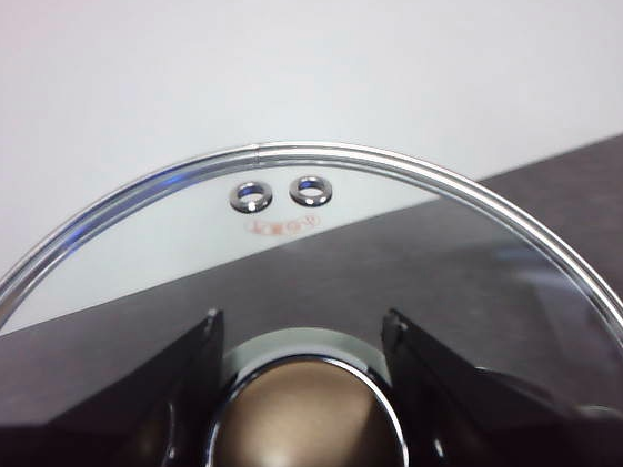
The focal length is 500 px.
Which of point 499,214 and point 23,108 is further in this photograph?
point 23,108

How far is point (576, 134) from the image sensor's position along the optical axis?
3.236 feet

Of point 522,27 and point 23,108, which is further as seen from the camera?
point 522,27

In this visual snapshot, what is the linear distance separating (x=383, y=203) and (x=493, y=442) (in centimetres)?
85.7

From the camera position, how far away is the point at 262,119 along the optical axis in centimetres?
76.9

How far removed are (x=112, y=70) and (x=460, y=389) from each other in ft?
2.330

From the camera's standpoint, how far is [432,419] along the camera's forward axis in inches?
3.91

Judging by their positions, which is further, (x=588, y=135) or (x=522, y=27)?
(x=588, y=135)

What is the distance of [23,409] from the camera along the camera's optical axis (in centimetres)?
69.0

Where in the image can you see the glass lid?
(274, 257)

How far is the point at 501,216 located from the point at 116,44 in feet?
2.066

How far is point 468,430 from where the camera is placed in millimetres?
83

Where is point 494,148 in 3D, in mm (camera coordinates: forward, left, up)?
(939, -339, 159)

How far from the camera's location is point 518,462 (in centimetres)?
6.8

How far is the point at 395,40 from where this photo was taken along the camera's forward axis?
77.1 cm

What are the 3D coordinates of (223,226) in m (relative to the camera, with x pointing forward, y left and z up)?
(0.837, 0.146, 0.011)

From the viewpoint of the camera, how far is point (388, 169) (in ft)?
0.707

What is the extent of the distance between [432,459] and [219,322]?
0.230 ft
